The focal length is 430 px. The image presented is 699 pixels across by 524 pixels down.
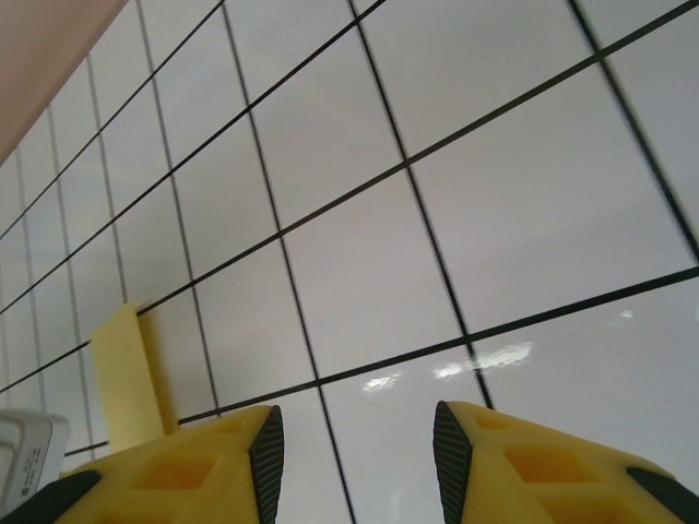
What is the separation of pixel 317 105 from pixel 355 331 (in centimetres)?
14.6

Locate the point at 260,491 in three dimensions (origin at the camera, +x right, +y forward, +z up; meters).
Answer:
(-0.016, 0.075, -0.039)

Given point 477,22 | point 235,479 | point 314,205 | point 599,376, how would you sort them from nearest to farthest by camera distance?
point 235,479 < point 599,376 < point 477,22 < point 314,205

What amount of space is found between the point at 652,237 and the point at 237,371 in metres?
0.258

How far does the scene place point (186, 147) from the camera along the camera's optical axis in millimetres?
354

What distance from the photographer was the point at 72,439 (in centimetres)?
44.3

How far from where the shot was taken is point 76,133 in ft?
1.540

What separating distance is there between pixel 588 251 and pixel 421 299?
0.271 ft

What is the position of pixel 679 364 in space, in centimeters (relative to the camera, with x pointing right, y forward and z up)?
(13.0, 16.7, -3.8)

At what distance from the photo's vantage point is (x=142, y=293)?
0.381 meters

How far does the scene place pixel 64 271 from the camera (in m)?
0.470

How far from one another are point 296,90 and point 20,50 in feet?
1.319

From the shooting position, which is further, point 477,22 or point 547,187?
point 477,22

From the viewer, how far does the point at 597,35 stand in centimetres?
18.9

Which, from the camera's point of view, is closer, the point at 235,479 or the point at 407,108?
the point at 235,479

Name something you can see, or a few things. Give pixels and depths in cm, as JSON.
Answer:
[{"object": "paper", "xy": [126, 377], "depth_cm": 38.7}]

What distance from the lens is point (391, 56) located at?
0.248m

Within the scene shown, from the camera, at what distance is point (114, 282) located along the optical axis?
0.409m
